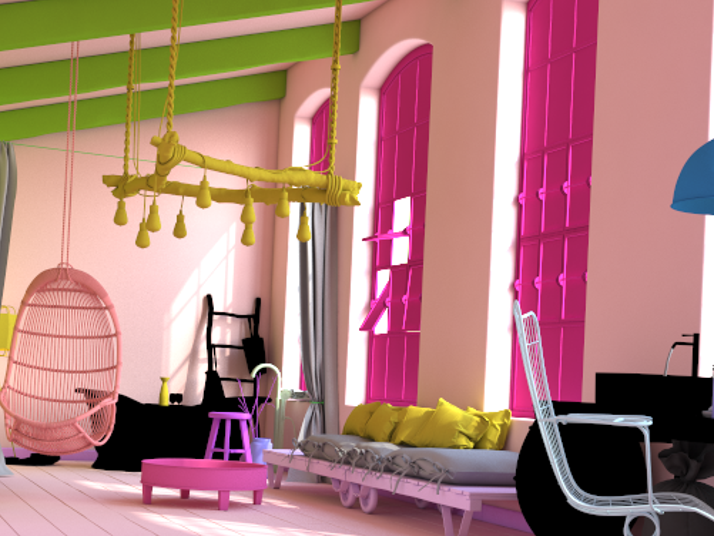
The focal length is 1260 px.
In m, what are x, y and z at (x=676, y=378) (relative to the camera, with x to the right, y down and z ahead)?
(1.43, 0.50, 5.73)

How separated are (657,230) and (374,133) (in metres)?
4.71

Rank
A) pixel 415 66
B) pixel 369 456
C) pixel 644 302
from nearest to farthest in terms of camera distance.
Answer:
pixel 644 302
pixel 369 456
pixel 415 66

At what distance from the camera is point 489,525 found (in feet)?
27.1

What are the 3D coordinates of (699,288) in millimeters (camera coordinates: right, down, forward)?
(1757, 112, 6622)

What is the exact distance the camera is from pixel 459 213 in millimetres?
9274

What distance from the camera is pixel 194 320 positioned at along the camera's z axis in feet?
42.4

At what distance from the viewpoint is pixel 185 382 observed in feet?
42.1

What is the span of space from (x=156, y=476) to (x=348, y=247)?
3.57m

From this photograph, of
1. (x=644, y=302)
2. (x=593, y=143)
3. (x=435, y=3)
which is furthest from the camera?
(x=435, y=3)

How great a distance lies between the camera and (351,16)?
11.2 m

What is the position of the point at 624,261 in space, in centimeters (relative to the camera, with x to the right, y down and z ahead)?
(151, -3, 727)

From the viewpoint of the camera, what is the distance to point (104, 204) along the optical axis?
12663mm

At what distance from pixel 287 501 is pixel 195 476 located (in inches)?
45.6

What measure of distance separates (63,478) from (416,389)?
2.99 metres

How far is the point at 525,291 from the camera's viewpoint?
28.6 ft

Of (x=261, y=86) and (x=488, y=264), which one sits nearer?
(x=488, y=264)

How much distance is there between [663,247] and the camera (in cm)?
694

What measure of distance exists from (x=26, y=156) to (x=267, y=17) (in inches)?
129

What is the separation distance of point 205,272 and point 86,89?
9.99 ft

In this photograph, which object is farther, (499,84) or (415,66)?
(415,66)

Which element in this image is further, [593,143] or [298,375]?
[298,375]

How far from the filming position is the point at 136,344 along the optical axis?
41.6 feet
